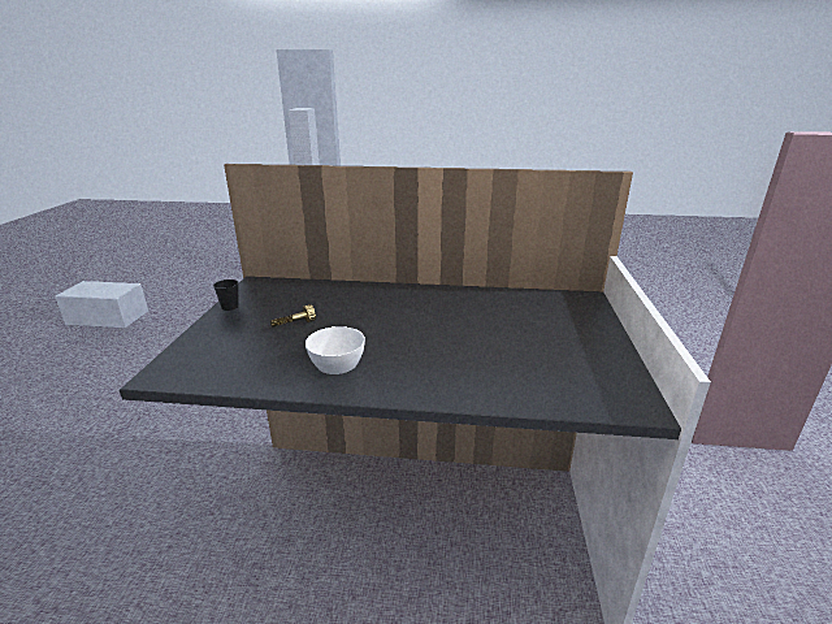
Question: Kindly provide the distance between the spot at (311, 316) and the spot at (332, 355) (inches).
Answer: Roughly 7.6 in

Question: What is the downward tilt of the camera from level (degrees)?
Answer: Roughly 27 degrees

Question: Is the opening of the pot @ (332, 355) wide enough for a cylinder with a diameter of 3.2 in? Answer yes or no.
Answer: Yes

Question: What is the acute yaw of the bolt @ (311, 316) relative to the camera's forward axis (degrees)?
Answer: Roughly 55 degrees

